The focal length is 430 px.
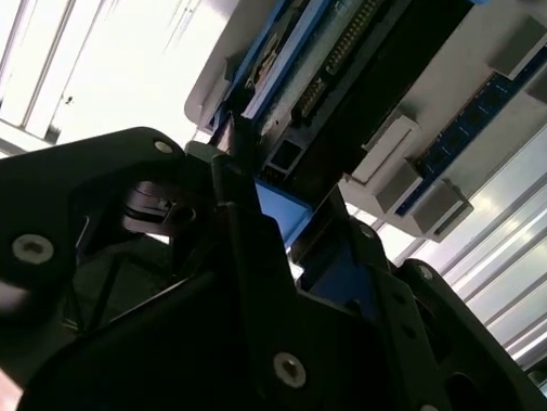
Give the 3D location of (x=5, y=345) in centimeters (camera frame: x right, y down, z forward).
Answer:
(-3.8, 2.0, 5.9)

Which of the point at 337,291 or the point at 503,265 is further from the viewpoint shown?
the point at 503,265

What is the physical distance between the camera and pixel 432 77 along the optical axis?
0.879ft

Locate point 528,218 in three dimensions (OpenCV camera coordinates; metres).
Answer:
(0.198, 0.010, 0.347)

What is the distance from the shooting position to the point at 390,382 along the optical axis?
7.6 centimetres

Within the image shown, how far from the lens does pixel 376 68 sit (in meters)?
0.111

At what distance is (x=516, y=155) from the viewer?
12.29 inches

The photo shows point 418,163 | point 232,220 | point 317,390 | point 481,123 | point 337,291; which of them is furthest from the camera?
point 418,163

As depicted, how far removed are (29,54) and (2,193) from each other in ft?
0.755

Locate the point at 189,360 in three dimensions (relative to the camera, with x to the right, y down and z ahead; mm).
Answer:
(-13, 24, 67)

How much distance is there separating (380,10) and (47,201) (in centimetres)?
9.0

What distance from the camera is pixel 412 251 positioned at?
0.358m

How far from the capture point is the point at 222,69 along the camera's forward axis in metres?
0.258

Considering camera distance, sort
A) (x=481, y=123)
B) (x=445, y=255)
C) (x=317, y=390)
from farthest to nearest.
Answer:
(x=445, y=255) > (x=481, y=123) > (x=317, y=390)

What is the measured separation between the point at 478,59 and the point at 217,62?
0.522 feet

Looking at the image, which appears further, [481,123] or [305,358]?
[481,123]

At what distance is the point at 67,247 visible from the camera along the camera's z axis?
0.222 feet

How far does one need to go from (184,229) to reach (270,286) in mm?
37

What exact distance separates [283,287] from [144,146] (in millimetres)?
49

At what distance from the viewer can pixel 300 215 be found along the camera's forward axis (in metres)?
0.126

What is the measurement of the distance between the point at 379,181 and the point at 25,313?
0.879 ft

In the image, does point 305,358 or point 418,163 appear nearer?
point 305,358

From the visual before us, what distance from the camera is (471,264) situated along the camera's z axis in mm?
369
